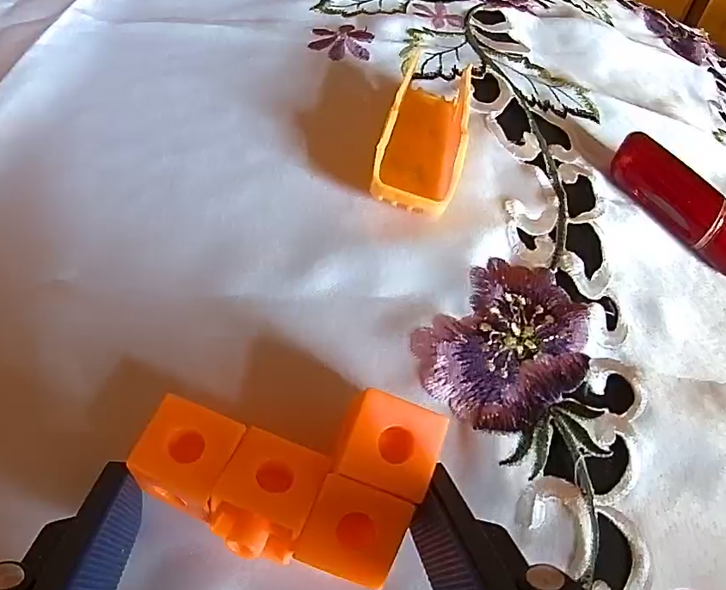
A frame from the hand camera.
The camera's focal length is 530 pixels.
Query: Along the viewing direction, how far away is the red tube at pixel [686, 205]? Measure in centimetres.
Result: 18.0 centimetres
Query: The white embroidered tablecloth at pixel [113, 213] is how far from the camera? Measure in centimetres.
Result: 15.0 centimetres
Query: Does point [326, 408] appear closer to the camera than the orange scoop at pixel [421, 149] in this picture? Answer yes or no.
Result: yes
